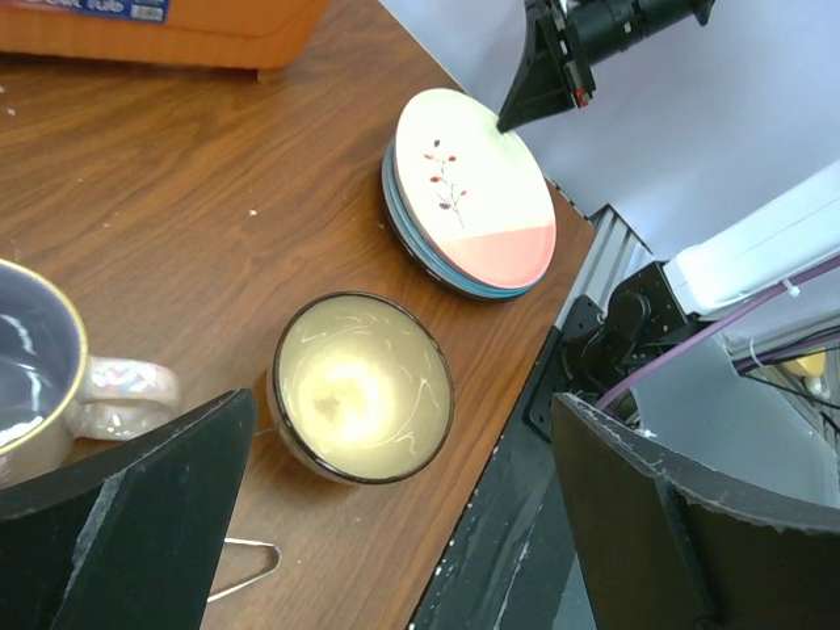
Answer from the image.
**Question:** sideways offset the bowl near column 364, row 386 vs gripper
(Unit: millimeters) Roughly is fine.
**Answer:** 39 left

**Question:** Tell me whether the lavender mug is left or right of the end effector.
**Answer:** left

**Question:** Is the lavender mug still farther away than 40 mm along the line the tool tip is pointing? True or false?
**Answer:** true

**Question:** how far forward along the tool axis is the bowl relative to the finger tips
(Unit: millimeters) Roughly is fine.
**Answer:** 141

